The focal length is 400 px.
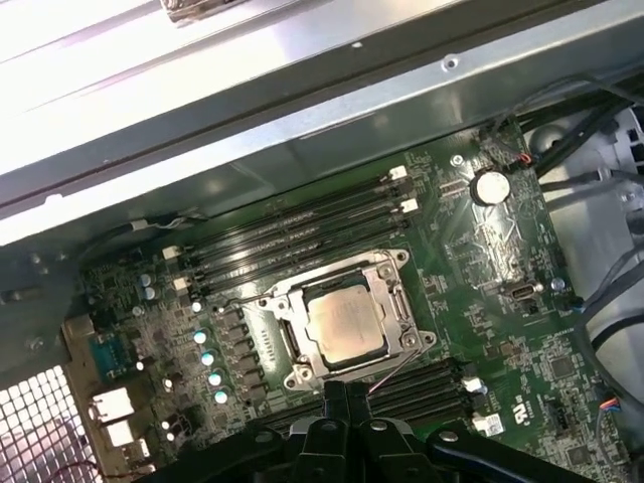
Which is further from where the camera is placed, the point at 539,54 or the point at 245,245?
the point at 245,245

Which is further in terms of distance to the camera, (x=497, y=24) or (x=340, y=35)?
(x=340, y=35)

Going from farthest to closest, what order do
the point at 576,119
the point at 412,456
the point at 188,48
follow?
the point at 188,48, the point at 576,119, the point at 412,456

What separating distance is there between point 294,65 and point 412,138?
13.6 centimetres

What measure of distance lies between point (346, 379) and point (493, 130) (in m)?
0.183

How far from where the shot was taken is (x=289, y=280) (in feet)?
0.844

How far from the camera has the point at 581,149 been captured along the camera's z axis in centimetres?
26.1

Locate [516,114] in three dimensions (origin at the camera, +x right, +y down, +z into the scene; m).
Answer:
(0.128, -0.085, 0.257)

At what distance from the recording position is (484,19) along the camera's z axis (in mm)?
103

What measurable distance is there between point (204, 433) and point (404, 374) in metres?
0.138

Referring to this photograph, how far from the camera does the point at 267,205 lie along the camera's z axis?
0.257 metres

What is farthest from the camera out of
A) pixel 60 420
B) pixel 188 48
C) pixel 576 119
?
pixel 188 48

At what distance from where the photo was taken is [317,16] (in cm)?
27.5

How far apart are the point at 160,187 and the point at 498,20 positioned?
0.330 ft

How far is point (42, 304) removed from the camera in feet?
0.650

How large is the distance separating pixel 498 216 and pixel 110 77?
0.283 meters

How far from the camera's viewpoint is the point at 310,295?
0.833 ft

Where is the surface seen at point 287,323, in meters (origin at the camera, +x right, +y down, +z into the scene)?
(-0.021, 0.050, 0.257)

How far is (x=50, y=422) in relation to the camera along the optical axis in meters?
0.211

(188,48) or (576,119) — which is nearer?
(576,119)

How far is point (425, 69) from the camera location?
0.105m

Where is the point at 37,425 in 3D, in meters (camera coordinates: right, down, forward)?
(-0.145, 0.092, 0.203)

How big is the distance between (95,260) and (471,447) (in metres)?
0.254
